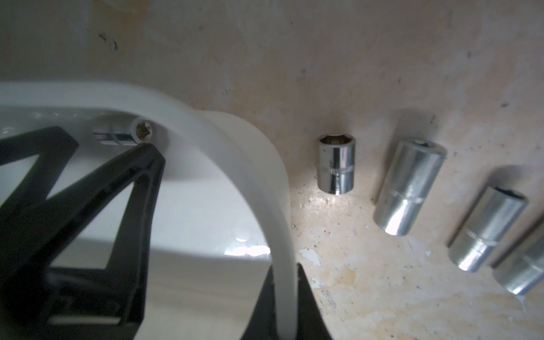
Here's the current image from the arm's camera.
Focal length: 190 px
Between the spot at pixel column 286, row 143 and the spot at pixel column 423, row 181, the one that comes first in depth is the spot at pixel column 423, row 181.
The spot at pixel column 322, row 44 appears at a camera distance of 9.0 centimeters.
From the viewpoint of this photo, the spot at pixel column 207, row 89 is 10.6 centimeters away.
